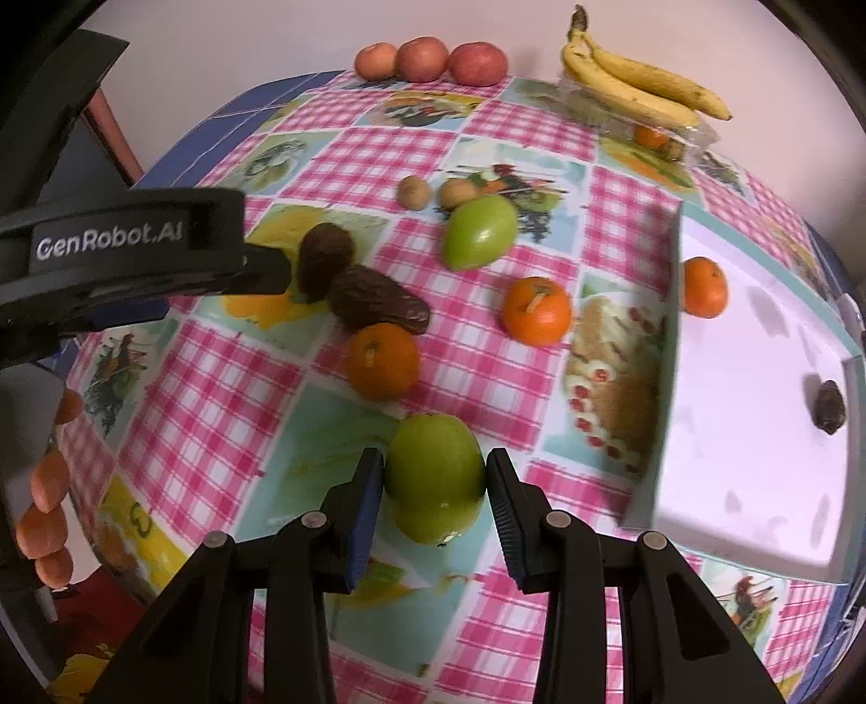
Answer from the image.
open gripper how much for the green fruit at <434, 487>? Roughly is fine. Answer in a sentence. The real-world width of the green fruit at <434, 487> is close to 0.03 m.
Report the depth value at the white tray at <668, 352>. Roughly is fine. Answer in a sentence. The white tray at <668, 352> lies at roughly 0.14 m from the camera.
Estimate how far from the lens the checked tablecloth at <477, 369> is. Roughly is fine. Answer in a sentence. The image puts the checked tablecloth at <477, 369> at a depth of 0.17 m.
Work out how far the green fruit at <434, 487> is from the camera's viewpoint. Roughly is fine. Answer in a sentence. The green fruit at <434, 487> is at a depth of 0.10 m.
